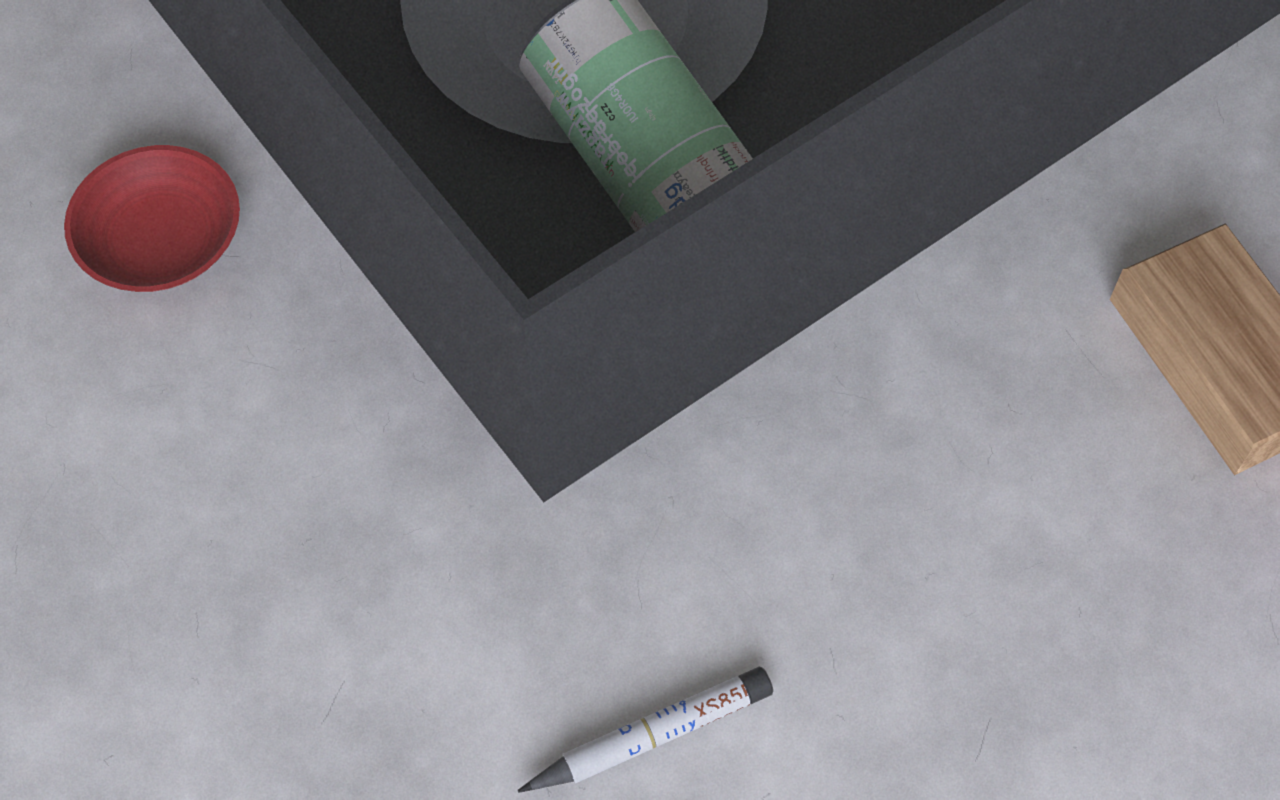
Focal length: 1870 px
<question>What is the distance between the camera and the bowl at pixel 151,218? Round it.</question>
<answer>94 cm.</answer>
<question>Check: the marker at pixel 655,730 nearer than 48 cm to camera? (yes/no)</question>
<answer>No.</answer>
<question>Now find how far the marker at pixel 655,730 is from the can at pixel 629,106. Round it.</question>
<answer>29 cm.</answer>
<question>depth from camera for the block at pixel 1212,339
Round it.</question>
<answer>87 cm.</answer>
<question>What's the range from the camera to the can at pixel 629,106? Round it.</question>
<answer>87 cm.</answer>
<question>How far is the surface at 693,272 from me, looking through this camera? Round it.</question>
<answer>78 cm.</answer>
<question>What is the direct line distance between the block at pixel 1212,339 and the surface at 24,195? Round it.</question>
<answer>59 cm.</answer>
<question>How far does the bowl at pixel 151,218 sit from the surface at 693,272? Round it.</question>
<answer>31 cm.</answer>
